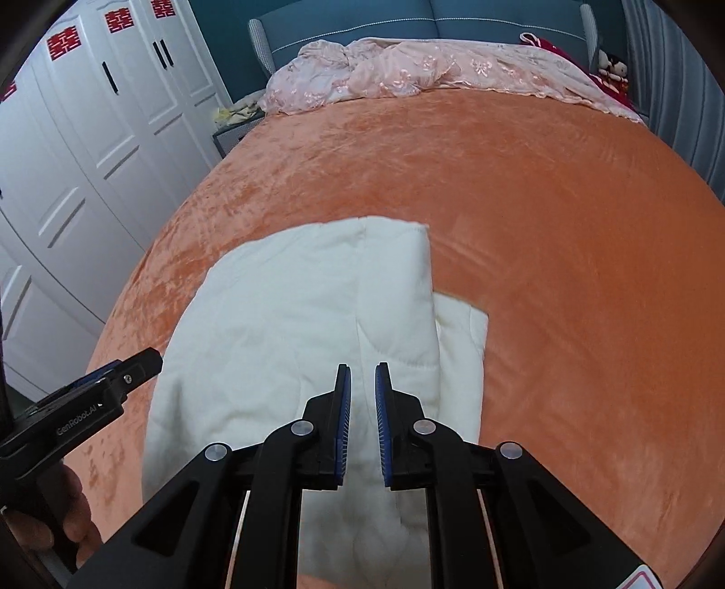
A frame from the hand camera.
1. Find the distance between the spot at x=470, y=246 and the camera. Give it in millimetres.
327 mm
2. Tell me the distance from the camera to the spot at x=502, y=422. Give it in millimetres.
207 mm
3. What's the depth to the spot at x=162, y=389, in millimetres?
173 mm
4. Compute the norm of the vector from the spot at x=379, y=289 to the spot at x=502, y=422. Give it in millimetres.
161 mm
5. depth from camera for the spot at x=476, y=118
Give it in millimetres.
578 mm
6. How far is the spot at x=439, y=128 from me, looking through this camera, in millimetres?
561 mm
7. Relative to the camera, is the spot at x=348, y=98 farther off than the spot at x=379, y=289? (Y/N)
Y
